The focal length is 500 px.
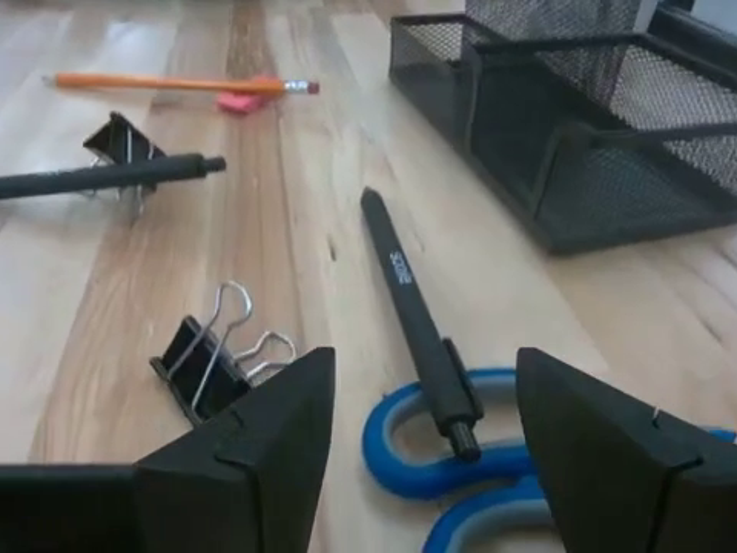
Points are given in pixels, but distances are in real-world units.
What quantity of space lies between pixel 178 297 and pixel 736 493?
172 millimetres

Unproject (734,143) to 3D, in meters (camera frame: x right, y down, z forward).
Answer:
(0.140, -0.051, 0.186)

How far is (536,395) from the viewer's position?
3.70 inches

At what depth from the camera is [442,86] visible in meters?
0.26

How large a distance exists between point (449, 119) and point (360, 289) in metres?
0.13

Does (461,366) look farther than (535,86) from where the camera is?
No

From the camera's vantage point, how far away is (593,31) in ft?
0.83

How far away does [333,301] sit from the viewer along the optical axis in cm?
18.2

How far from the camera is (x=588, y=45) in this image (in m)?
0.26

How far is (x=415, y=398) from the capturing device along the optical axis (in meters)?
0.14

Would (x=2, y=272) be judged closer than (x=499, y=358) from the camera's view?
No

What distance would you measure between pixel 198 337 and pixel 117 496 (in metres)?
0.12

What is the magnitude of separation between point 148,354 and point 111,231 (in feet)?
0.25

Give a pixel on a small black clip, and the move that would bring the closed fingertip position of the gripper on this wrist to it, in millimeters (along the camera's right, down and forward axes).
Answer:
[217,361], offset (-56, 5, 35)

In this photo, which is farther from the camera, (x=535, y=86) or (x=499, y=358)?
(x=535, y=86)

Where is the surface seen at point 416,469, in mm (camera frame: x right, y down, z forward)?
(12, 47, 121)

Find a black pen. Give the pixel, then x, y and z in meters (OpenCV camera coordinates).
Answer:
(409, 292), at (0.014, 0.005, 0.165)

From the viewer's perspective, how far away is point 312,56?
14.84 inches

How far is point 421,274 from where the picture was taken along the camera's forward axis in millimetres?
194
